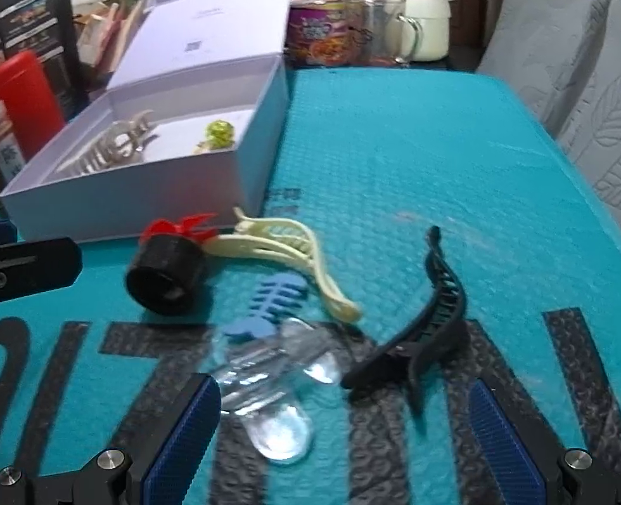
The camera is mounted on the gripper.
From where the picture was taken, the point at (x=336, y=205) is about 26.7 cm away.
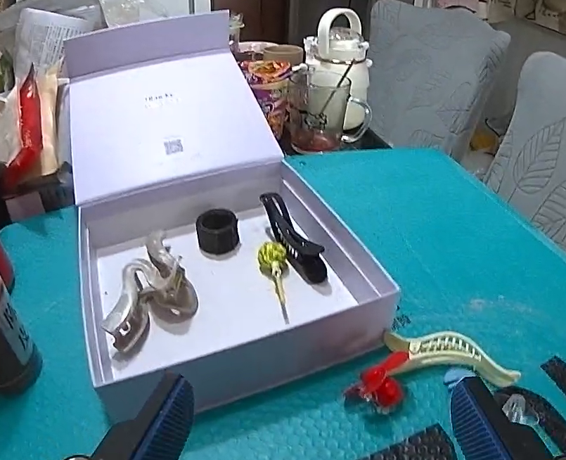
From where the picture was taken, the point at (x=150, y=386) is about 24.9 cm away.
